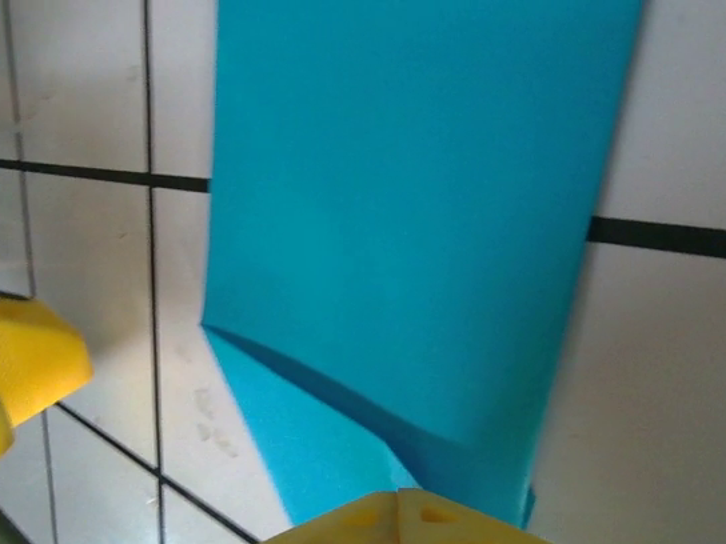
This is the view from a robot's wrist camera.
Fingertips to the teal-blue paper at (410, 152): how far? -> 2.7 in
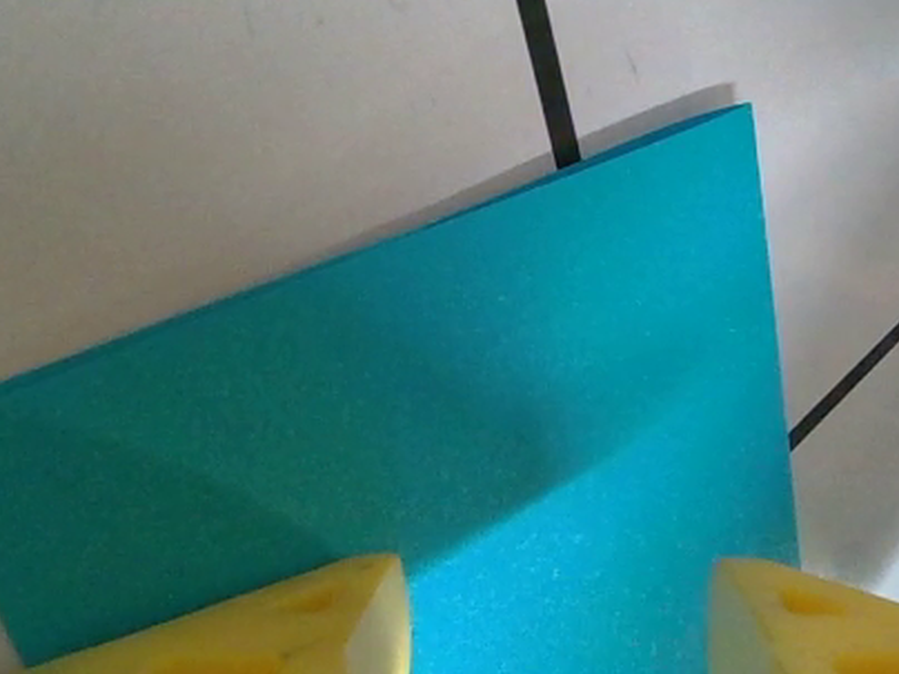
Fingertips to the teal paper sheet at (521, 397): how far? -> 0.9 in
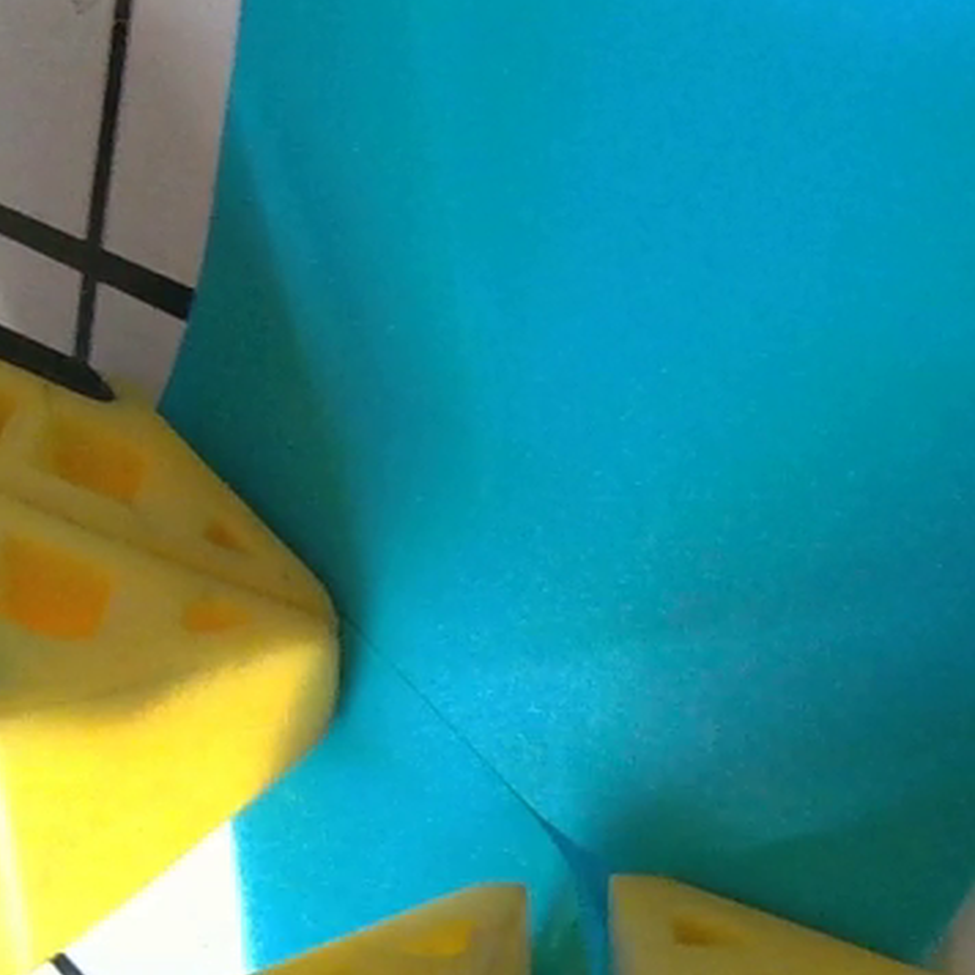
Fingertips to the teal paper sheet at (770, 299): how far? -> 2.2 in
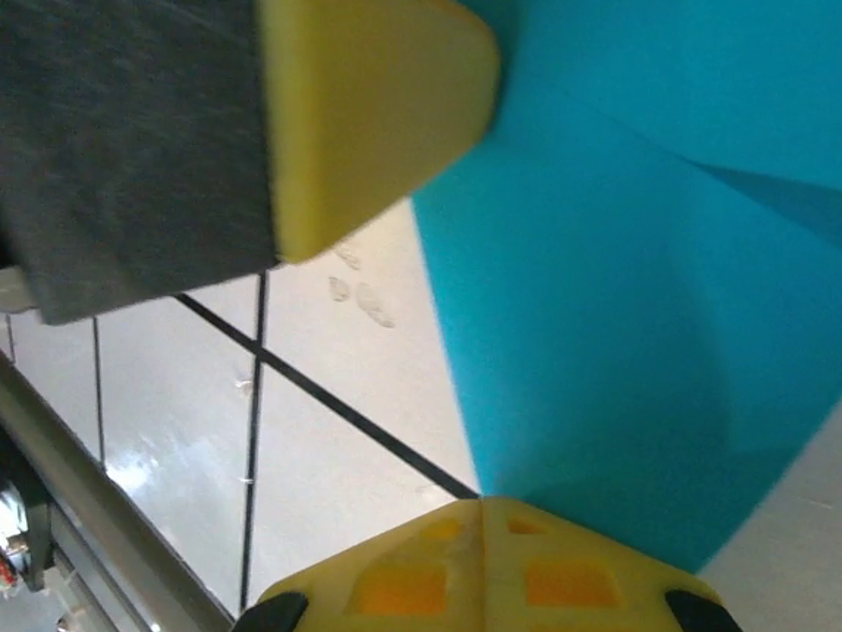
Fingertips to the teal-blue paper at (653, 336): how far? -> 1.6 in
